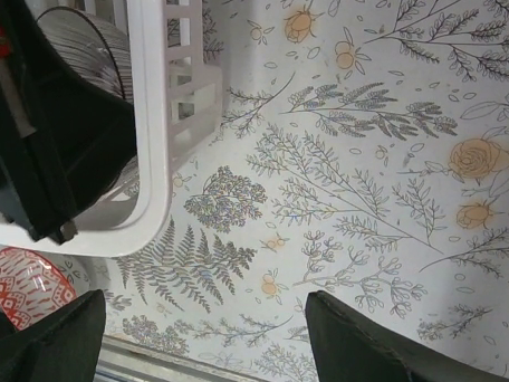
Relative to the end effector, the red-patterned bowl at [30, 289] falls on the left.
Only counting the approach direction, the red-patterned bowl at [30, 289] is forward of the fingertip plane by 17.8 cm.
